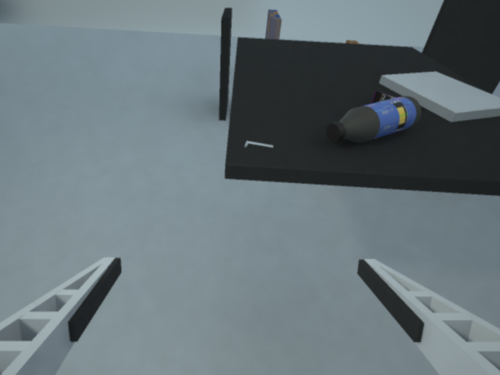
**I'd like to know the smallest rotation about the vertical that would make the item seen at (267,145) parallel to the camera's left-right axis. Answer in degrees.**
11 degrees

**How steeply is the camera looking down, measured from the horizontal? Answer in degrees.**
39 degrees

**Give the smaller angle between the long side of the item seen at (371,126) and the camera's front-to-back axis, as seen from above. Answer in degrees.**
54 degrees

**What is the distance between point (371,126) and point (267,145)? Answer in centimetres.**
17.0 centimeters

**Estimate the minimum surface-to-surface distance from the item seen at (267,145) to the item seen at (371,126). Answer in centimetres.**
9.1 centimeters

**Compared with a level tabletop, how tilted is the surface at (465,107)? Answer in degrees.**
2 degrees

